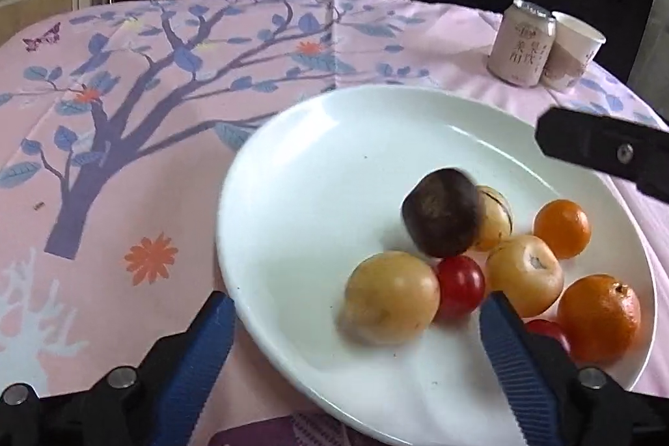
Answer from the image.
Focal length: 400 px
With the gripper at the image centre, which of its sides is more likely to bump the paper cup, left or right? right
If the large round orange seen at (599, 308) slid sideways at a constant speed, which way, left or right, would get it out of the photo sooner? right
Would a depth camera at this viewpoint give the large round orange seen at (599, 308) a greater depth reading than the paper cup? no
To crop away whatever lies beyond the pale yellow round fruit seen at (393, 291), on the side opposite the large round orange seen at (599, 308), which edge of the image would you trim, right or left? left
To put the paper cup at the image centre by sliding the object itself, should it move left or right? left
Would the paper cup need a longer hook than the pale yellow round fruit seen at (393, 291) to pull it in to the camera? yes
